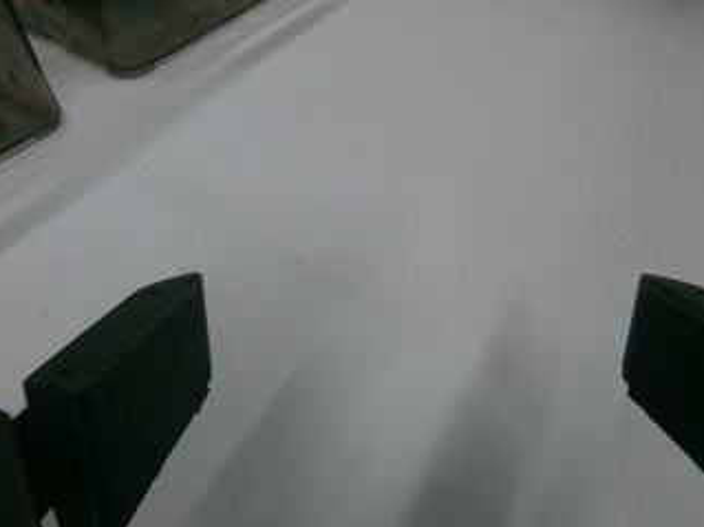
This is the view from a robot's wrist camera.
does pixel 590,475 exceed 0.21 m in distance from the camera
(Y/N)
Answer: N
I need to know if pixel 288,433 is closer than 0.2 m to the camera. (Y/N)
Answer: Y
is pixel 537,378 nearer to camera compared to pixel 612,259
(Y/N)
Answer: Y
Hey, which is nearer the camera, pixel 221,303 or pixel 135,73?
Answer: pixel 221,303
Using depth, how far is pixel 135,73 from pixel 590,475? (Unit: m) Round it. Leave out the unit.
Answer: 0.21
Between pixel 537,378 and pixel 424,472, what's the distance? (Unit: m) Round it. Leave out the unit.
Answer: 0.04
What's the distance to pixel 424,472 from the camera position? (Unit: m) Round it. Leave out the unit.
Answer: 0.12
